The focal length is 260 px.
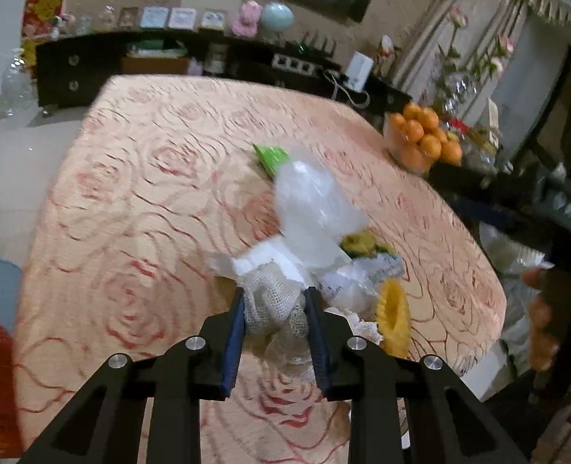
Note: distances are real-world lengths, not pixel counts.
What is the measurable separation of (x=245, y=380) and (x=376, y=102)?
69.36 inches

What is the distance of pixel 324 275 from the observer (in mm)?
185

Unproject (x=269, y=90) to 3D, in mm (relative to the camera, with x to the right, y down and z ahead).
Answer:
(-37, -348, 566)

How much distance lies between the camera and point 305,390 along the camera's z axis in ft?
0.513

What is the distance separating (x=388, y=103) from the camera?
1.520 metres

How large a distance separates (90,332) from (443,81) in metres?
0.797

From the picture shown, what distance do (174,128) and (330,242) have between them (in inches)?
10.74

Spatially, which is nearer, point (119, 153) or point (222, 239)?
point (222, 239)

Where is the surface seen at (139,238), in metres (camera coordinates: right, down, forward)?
(-0.122, 0.005, 0.191)

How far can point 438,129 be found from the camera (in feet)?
1.439

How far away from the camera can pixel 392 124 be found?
1.578 feet

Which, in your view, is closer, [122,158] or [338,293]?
[338,293]

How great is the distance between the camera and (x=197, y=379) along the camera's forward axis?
0.064 m

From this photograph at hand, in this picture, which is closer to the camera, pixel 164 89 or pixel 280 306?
pixel 280 306

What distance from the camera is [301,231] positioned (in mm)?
204

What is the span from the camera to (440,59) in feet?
1.485

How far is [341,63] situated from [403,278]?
1981mm
